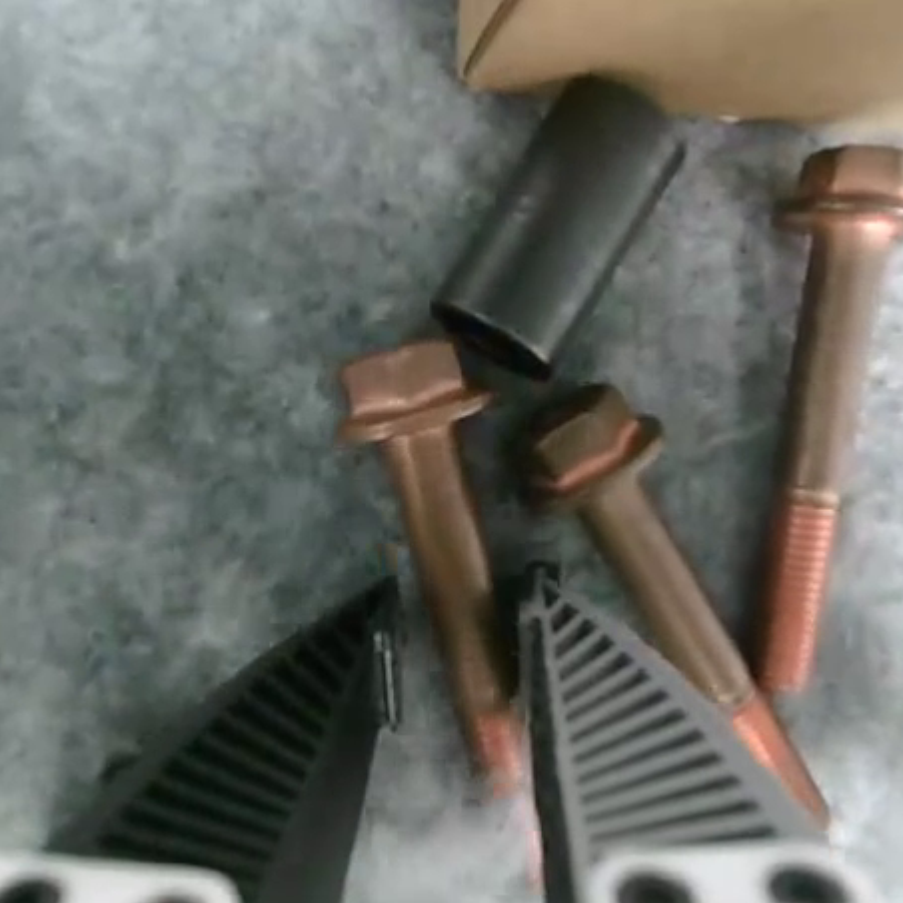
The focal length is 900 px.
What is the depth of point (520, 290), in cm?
10.5
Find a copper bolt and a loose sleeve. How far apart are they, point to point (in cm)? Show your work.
Copper bolt: pixel (434, 498), depth ≈ 11.0 cm
Loose sleeve: pixel (560, 222), depth ≈ 10.6 cm
Difference across the image ≈ 3.6 cm
Depth difference = 11.0 - 10.6 = 0.4 cm
Total distance = √(difference across the image² + depth difference²) = √(3.6² + 0.4²) = 3.6 cm
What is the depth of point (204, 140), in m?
0.111
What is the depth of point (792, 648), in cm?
12.4
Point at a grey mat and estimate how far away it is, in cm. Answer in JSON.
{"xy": [30, 358], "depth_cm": 10.7}
